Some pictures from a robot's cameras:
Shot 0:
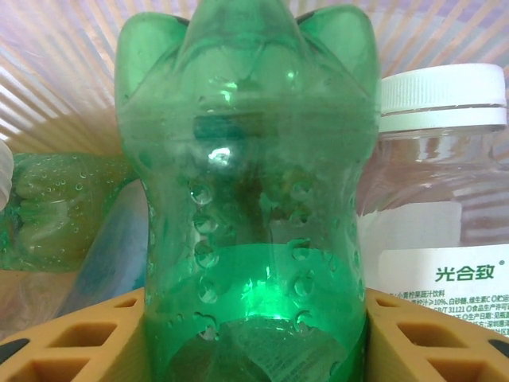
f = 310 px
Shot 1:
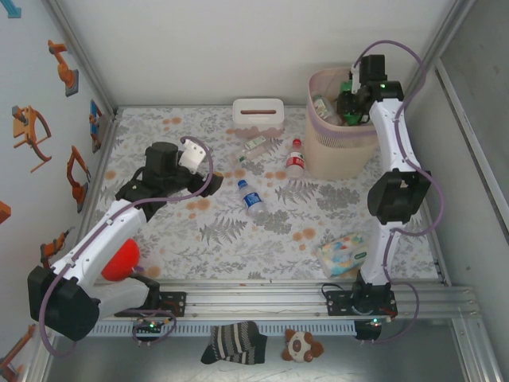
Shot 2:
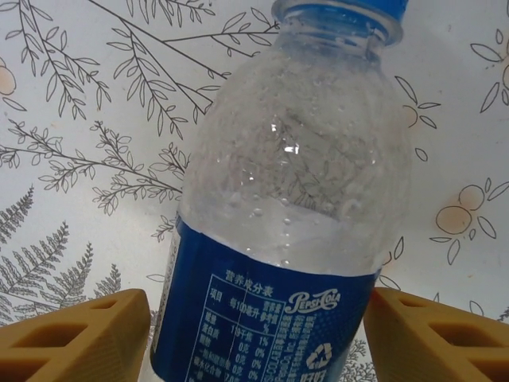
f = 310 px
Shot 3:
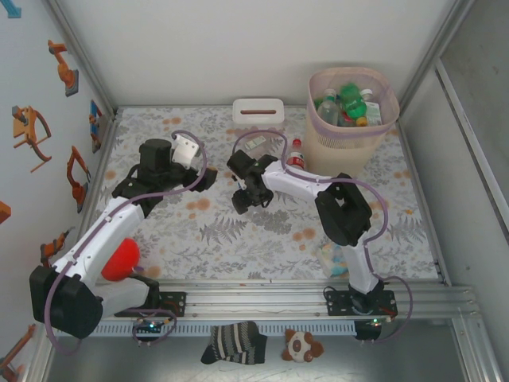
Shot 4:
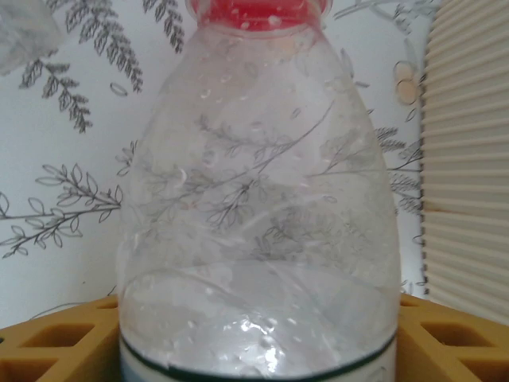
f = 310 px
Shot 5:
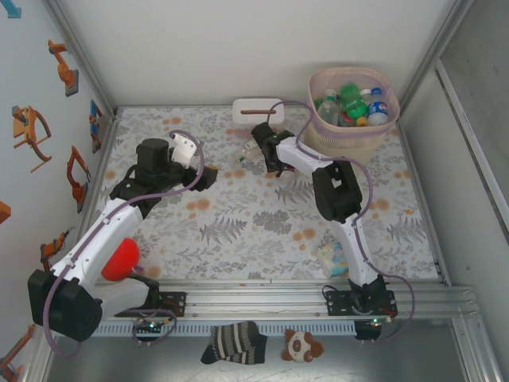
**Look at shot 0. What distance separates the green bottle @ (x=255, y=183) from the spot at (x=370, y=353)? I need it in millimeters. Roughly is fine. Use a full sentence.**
A string stretched from the green bottle @ (x=255, y=183) to the spot at (x=370, y=353) would measure 51 millimetres.

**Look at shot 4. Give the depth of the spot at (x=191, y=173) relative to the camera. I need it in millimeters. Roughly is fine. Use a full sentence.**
The distance between the lens and the spot at (x=191, y=173) is 93 millimetres.

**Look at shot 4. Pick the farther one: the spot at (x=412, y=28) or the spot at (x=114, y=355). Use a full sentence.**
Between the spot at (x=412, y=28) and the spot at (x=114, y=355), the one lying at greater depth is the spot at (x=412, y=28).

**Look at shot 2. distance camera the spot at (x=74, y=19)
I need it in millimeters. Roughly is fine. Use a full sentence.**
From the look of it, the spot at (x=74, y=19) is 104 millimetres from the camera.

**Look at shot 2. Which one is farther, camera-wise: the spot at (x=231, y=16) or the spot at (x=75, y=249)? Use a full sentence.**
Of the spot at (x=231, y=16) and the spot at (x=75, y=249), the one with the larger depth is the spot at (x=75, y=249).

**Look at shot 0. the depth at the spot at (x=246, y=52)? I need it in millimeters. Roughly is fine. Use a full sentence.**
The camera is separated from the spot at (x=246, y=52) by 65 millimetres.

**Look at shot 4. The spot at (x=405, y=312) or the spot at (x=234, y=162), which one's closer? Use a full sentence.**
Of the two, the spot at (x=234, y=162) and the spot at (x=405, y=312), the one nearest the camera is the spot at (x=405, y=312).

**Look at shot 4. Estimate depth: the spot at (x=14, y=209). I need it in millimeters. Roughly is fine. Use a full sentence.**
From where the picture was taken, the spot at (x=14, y=209) is about 86 millimetres away.

